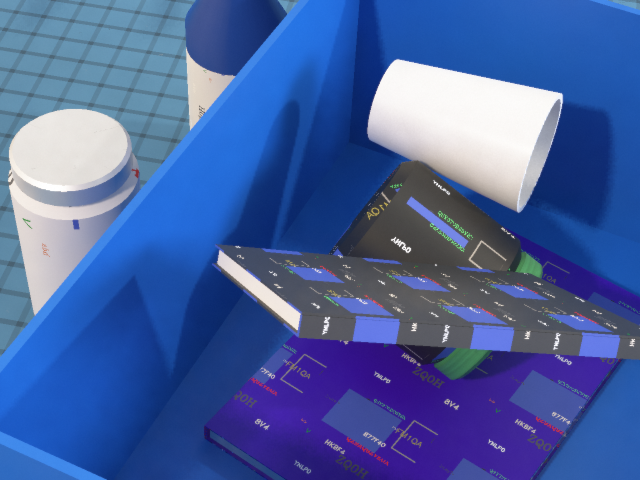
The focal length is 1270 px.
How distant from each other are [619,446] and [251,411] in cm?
20.6

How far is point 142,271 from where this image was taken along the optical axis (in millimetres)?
620

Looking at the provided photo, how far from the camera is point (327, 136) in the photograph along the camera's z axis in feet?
2.70

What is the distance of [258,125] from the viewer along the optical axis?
0.70 metres

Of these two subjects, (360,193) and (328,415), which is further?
(360,193)

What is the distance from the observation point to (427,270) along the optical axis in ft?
2.05

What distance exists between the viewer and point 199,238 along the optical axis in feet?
2.21

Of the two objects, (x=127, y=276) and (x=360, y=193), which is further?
(x=360, y=193)

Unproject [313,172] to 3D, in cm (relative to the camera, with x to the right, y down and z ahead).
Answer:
(-0.4, -4.4, 82.2)

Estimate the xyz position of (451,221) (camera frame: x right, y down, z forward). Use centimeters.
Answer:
(6.9, -1.0, 66.6)

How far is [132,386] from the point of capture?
2.164 ft

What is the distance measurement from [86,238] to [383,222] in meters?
0.16

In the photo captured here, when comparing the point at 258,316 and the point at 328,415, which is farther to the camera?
the point at 258,316

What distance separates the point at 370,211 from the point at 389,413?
11.9 centimetres

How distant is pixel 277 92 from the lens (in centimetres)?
70.8

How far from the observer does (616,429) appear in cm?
71.6

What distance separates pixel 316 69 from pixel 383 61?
71mm
